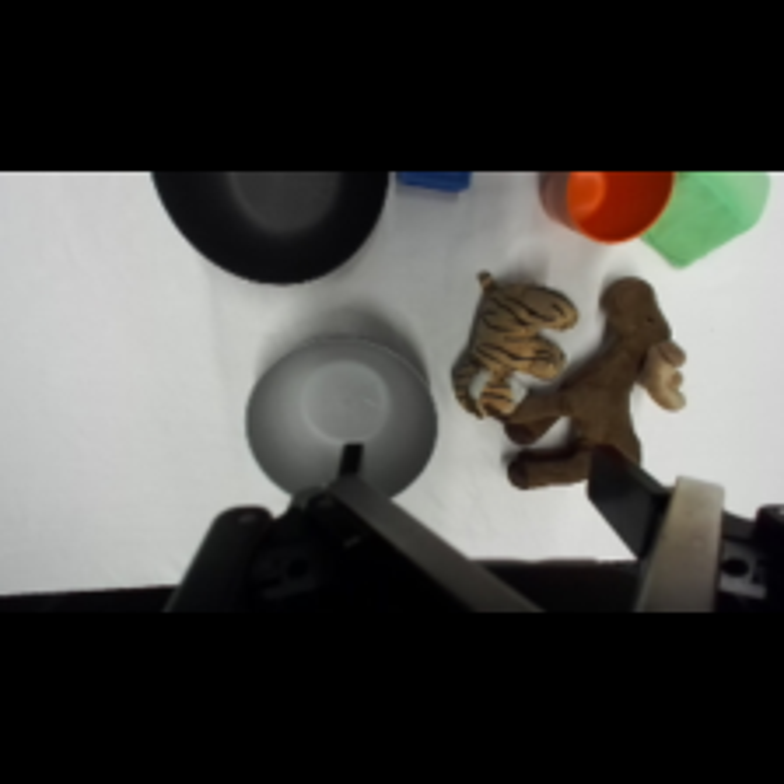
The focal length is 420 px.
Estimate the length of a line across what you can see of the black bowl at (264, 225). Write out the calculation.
Actual size ~ 15.0 cm
Edges: (180, 227), (372, 227)
Size in the image = 372 - 180 = 192 px
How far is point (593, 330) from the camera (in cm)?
42.7
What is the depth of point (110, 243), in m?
0.384
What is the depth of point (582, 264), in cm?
40.4
